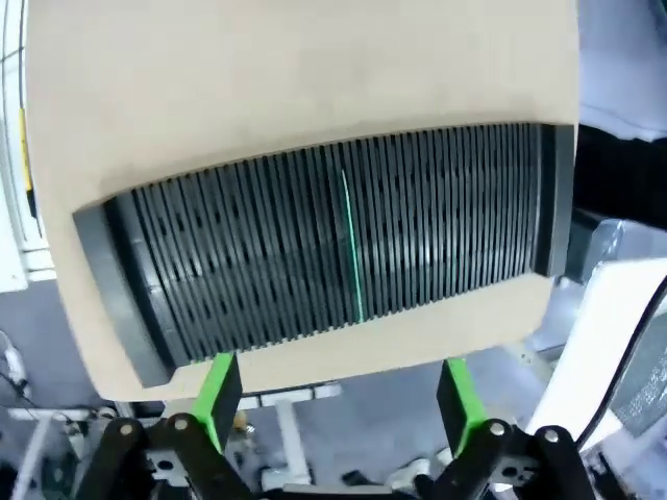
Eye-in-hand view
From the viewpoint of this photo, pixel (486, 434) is 9 centimeters away.
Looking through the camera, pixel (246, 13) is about 26 centimeters away.
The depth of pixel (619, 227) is 117 centimeters.
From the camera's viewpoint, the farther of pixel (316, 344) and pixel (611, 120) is pixel (611, 120).
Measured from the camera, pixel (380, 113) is 32 centimeters away.
